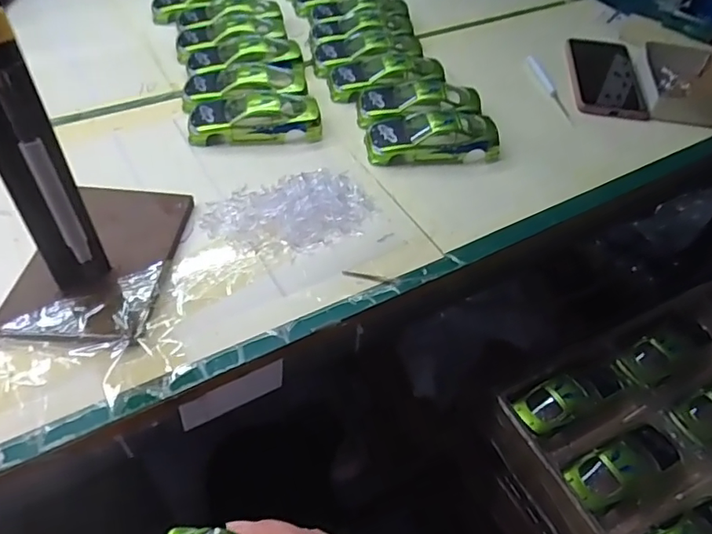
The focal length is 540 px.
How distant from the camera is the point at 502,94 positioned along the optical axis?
60.6 centimetres

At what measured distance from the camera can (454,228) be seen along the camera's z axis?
1.554 feet

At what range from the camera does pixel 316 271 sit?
0.429 m

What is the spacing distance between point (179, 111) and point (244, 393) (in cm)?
31.2

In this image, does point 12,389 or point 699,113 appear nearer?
point 12,389

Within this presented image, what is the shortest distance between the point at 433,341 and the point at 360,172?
0.449m

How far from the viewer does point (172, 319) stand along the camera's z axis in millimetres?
389

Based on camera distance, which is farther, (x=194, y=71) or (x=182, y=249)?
(x=194, y=71)

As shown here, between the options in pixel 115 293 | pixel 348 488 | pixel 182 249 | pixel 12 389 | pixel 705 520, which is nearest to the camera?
pixel 12 389

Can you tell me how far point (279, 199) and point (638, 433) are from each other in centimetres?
41.5

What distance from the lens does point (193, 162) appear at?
51.1cm

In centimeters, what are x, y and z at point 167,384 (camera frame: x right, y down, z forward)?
(-12.5, 7.8, 35.8)

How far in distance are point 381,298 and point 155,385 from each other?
172 mm

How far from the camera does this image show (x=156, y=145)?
0.521m

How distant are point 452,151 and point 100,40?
442 millimetres

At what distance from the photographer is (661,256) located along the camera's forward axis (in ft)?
3.417

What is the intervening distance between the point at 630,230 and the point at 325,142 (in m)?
0.823

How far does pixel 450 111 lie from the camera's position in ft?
1.720

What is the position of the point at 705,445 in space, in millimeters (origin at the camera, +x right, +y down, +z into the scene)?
(341, 174, 528)

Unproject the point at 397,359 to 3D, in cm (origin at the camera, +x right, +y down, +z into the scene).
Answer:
(7.1, 15.6, 91.8)

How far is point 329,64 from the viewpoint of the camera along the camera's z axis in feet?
1.997

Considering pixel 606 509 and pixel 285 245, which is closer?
pixel 285 245

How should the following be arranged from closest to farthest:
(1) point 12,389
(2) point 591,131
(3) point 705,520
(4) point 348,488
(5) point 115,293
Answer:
1. (1) point 12,389
2. (5) point 115,293
3. (3) point 705,520
4. (2) point 591,131
5. (4) point 348,488
